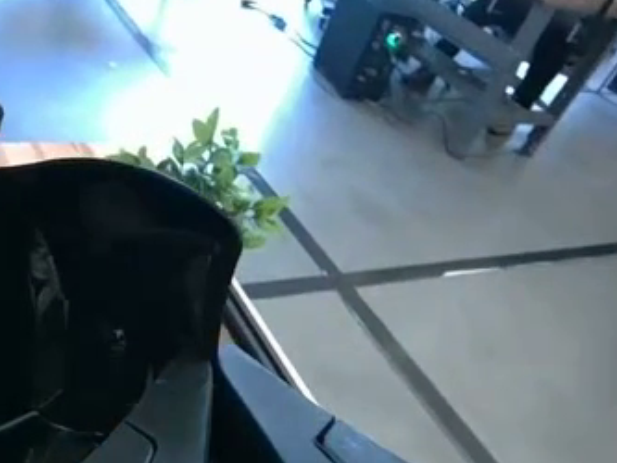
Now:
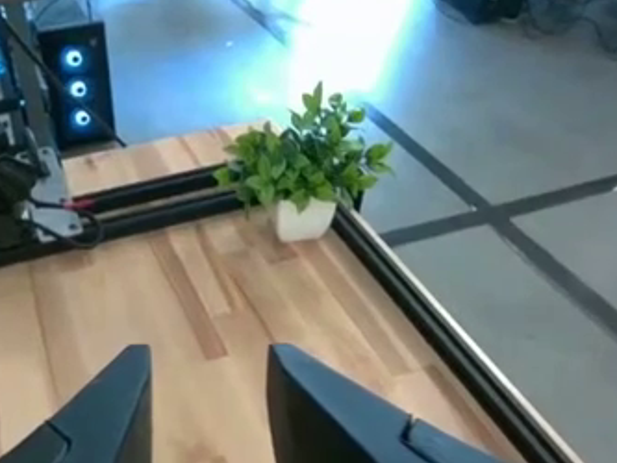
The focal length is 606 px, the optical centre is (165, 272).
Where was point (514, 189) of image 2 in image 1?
[361, 260]
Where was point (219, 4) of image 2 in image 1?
[109, 23]
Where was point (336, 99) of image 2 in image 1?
[230, 133]
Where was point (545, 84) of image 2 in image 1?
[396, 167]
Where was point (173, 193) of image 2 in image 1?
hidden
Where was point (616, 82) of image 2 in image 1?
[452, 177]
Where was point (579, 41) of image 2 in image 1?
[427, 134]
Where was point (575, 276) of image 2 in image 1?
[405, 352]
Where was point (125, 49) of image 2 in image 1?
[0, 43]
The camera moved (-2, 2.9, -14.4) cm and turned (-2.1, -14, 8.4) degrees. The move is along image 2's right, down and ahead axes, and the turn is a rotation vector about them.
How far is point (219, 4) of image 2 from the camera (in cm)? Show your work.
In image 1: (109, 23)
Lens distortion: small
Without the rotation = (109, 23) rotated by (2.1, 14, -8.4) degrees = (219, -3)
Parallax in y = -3 - 4 = -7 px, too small to triangulate
Estimated depth ≈ 347.0 cm
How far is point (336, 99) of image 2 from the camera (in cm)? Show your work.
In image 1: (230, 133)
Lens distortion: small
Without the rotation = (230, 133) rotated by (2.1, 14, -8.4) degrees = (363, 81)
Parallax in x = 363 - 336 = 27 px
Pixels from centre = 363 - 165 = 198 px
Depth = (focal length × move right - pixels from centre × move ahead) / parallax = (606 × (-2) - 198 × (-14.4)) / 27 = (-1212 - (-2851.2)) / 27 = 1639.2 / 27 = 60.7 cm
